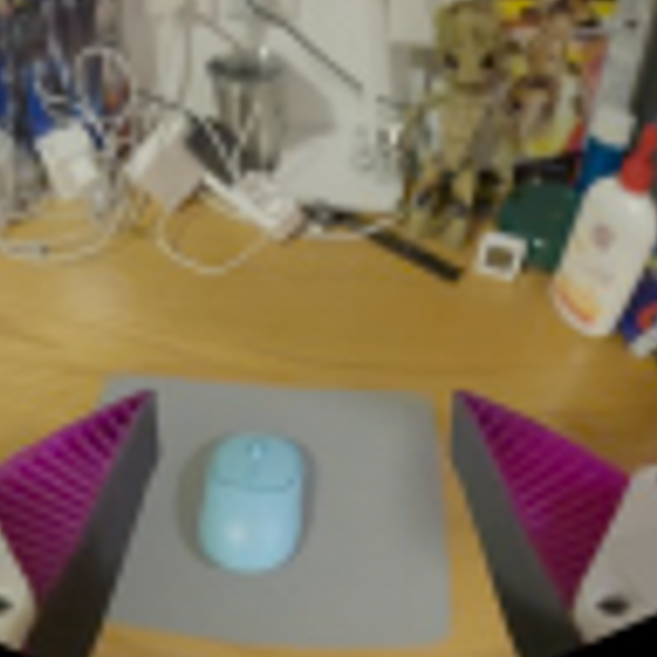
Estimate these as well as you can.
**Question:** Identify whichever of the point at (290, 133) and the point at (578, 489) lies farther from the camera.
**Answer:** the point at (290, 133)

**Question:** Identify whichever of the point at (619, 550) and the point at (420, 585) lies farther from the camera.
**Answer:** the point at (420, 585)

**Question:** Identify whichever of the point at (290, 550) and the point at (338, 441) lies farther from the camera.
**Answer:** the point at (338, 441)

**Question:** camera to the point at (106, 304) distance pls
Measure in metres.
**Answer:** about 0.532 m

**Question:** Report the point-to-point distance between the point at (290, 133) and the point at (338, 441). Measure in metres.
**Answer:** about 0.421 m

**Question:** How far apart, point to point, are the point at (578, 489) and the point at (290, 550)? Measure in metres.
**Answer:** about 0.296 m

